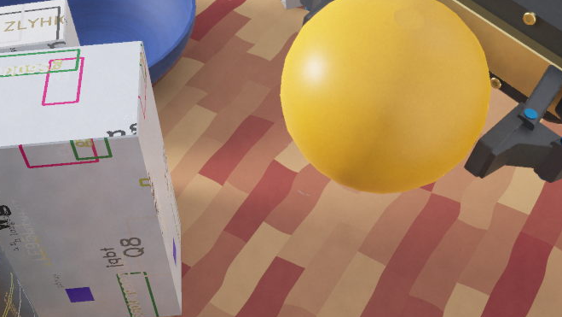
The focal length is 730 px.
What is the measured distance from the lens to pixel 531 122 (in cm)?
25.2

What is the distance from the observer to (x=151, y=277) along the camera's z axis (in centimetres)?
42.2

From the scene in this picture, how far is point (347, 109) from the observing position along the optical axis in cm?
22.7

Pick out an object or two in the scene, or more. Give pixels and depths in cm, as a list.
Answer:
- box [72, 179]: 35.2 cm

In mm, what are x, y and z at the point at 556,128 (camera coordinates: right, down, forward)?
(205, -22, 556)

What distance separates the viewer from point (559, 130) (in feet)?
1.819

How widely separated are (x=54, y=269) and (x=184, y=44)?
0.223m

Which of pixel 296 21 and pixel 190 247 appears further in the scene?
pixel 296 21

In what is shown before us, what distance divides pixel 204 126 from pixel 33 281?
19.7 cm

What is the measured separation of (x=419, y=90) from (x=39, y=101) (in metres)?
0.204

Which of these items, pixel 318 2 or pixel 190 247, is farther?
pixel 190 247

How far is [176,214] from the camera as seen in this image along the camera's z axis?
482 mm

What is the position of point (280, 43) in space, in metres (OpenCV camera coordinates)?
(-0.001, -0.099, 0.630)

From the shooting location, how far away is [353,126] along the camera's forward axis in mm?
227

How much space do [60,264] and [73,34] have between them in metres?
0.131

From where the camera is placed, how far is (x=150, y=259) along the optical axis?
1.340 feet

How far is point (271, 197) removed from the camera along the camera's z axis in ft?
1.698
